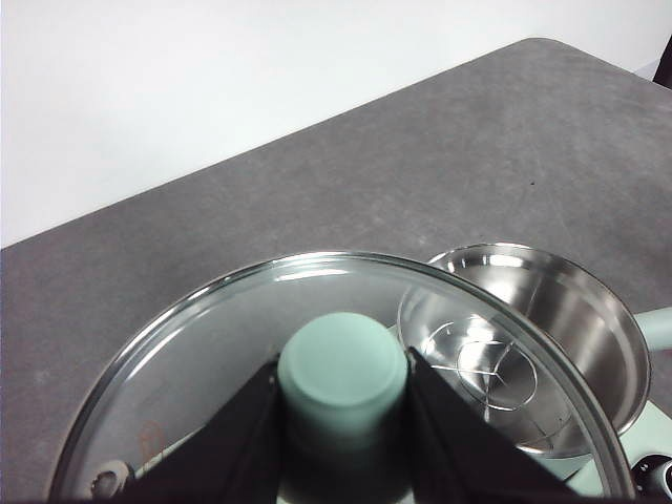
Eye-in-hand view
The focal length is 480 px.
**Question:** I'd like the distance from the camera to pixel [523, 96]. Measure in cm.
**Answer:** 76.6 centimetres.

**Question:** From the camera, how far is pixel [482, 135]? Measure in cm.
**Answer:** 69.7 centimetres.

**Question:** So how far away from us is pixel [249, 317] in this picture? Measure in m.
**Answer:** 0.185 metres.

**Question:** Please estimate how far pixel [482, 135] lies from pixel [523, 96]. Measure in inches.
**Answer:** 5.3 inches.

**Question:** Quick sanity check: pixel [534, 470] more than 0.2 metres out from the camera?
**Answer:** Nope.

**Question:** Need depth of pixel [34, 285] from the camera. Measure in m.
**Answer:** 0.518 metres.

